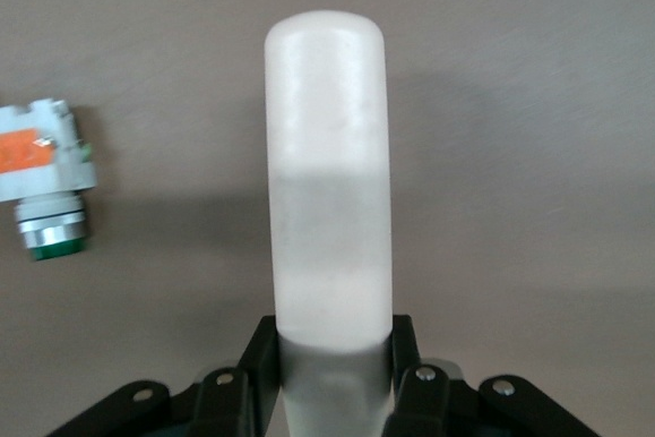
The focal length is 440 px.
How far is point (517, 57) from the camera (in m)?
0.227
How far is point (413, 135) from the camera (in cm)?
23.3
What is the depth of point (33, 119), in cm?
22.9
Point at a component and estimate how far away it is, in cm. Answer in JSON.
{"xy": [46, 165], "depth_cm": 23.1}
